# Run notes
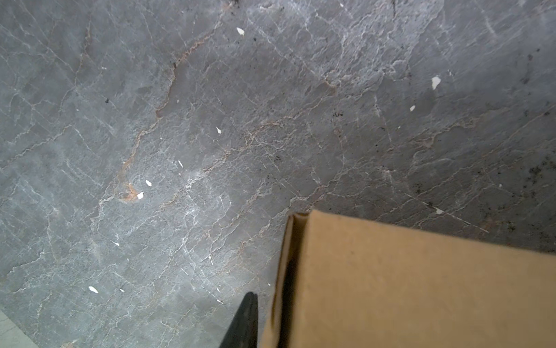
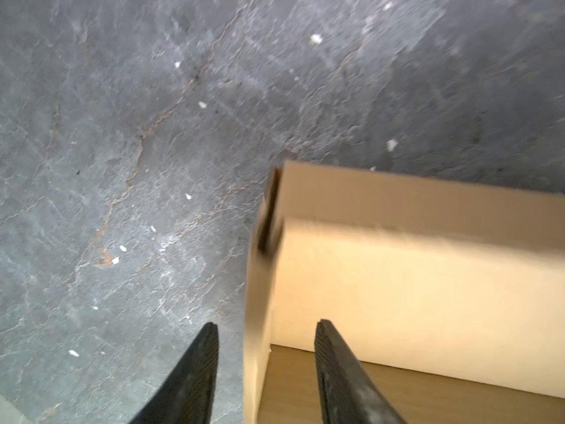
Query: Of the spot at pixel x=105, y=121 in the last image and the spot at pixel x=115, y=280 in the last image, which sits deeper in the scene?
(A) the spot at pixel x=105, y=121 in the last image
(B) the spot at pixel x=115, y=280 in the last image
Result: (B) the spot at pixel x=115, y=280 in the last image
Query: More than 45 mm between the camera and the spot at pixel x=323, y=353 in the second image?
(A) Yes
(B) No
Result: (A) Yes
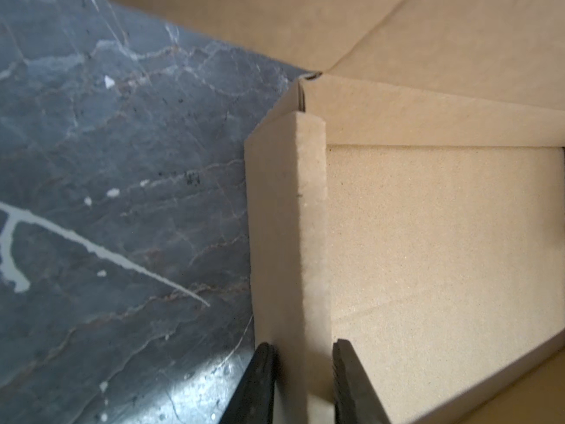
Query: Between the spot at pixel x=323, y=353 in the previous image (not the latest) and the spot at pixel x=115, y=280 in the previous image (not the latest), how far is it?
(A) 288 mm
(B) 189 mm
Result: (B) 189 mm
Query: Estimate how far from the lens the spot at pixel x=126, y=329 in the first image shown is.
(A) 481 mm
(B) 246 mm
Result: (B) 246 mm
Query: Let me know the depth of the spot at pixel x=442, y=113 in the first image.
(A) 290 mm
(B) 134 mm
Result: (B) 134 mm
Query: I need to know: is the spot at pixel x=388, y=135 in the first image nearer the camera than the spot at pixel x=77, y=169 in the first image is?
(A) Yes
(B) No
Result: (A) Yes
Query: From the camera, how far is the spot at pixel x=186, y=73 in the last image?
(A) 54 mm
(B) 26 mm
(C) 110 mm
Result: (C) 110 mm
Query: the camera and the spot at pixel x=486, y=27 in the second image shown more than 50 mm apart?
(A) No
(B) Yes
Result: (B) Yes
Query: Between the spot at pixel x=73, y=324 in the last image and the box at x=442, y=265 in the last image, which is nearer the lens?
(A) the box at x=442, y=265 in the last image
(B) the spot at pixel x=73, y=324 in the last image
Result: (B) the spot at pixel x=73, y=324 in the last image
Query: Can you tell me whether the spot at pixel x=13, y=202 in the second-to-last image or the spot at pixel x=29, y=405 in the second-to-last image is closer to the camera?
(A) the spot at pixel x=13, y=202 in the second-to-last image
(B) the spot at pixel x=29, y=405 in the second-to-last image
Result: (A) the spot at pixel x=13, y=202 in the second-to-last image
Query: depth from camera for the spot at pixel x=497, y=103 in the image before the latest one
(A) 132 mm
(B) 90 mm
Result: (A) 132 mm
